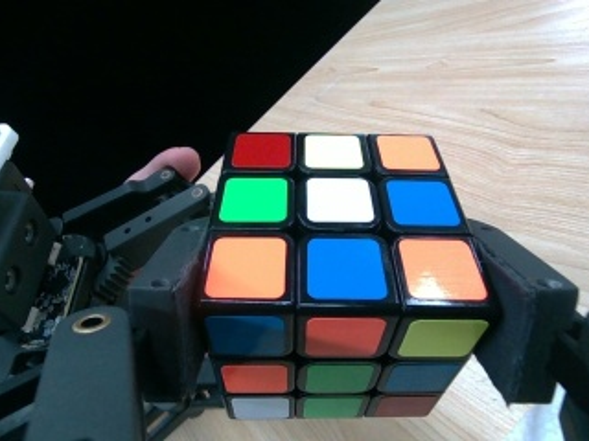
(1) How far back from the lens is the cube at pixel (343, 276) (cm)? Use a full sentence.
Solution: Looking through the camera, the cube at pixel (343, 276) is about 7.9 centimetres away.
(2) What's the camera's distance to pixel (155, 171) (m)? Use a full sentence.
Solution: Pixel (155, 171) sits 0.187 metres from the camera.
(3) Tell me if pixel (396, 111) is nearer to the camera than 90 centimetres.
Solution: yes
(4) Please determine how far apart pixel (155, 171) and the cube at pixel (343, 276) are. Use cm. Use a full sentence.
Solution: A straight line from pixel (155, 171) to the cube at pixel (343, 276) would be 13.5 centimetres long.
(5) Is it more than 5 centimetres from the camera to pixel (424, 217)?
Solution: yes
